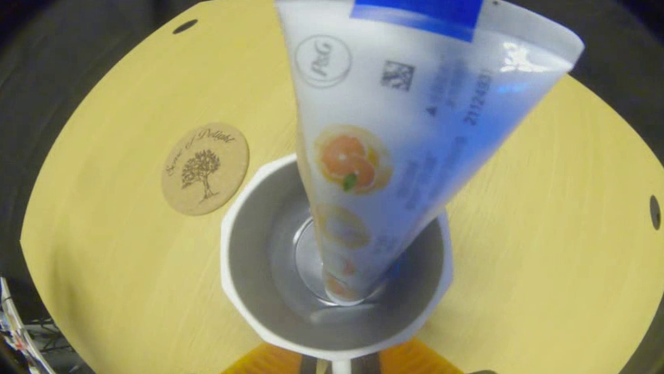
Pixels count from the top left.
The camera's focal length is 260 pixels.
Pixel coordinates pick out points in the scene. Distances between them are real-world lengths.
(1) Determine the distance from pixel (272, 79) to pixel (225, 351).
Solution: 28.7 cm
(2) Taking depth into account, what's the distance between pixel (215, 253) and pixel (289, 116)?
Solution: 14.5 cm
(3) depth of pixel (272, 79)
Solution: 23.8 cm
